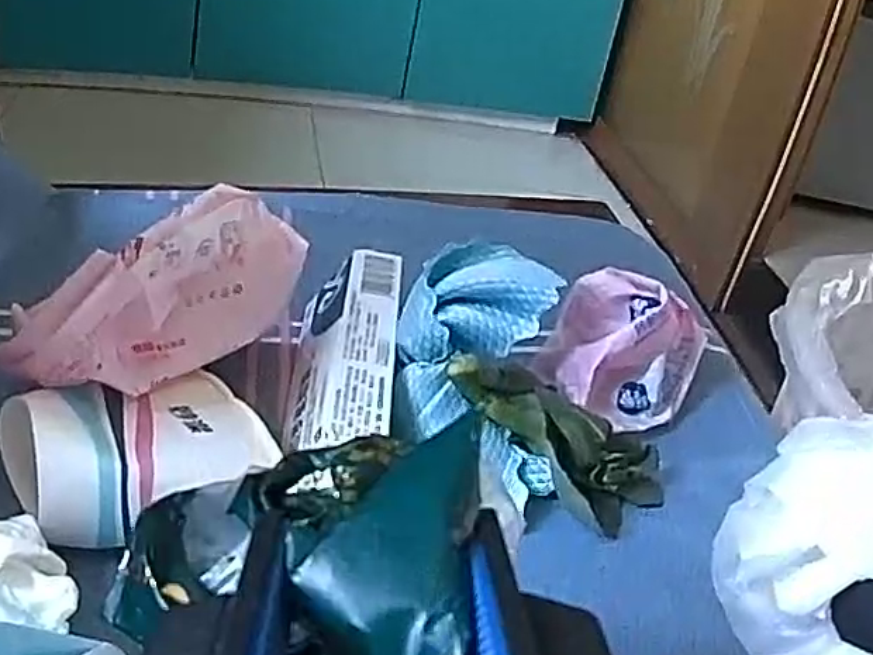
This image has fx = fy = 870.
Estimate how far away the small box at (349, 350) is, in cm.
34.0
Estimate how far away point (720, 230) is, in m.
1.32
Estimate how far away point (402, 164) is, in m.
1.56
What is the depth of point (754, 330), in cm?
128.8
